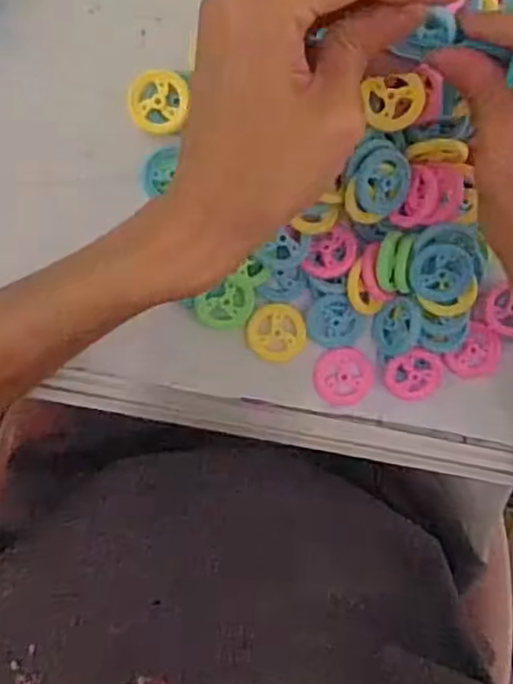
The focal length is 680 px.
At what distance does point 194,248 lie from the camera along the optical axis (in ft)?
0.797

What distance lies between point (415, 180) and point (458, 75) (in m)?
0.071

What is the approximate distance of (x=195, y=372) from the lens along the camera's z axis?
353 millimetres

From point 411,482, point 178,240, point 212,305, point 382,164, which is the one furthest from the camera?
point 411,482

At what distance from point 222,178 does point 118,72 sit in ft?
0.430

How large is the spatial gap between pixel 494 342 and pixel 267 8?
21.0 cm

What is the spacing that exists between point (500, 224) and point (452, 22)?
3.06 inches

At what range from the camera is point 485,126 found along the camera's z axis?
0.828 feet

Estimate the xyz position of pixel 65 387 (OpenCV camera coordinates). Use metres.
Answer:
(-0.093, 0.022, 0.339)

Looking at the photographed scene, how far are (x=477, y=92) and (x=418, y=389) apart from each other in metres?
0.157

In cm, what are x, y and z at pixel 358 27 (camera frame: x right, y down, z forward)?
(3.6, -11.2, 23.7)

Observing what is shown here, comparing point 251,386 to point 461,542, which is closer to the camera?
point 251,386

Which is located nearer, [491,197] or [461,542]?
[491,197]

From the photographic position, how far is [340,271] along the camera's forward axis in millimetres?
330

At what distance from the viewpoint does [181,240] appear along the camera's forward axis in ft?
0.800

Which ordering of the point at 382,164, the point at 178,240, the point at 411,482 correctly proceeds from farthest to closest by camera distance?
the point at 411,482
the point at 382,164
the point at 178,240

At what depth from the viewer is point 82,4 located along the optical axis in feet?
1.035

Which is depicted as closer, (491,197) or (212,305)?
(491,197)

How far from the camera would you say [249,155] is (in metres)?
0.228

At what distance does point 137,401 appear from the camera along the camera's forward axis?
34.9cm

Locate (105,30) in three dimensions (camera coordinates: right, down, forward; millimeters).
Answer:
(-72, -148, 320)

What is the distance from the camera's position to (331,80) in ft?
0.760

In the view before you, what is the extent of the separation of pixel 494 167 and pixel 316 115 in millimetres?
79
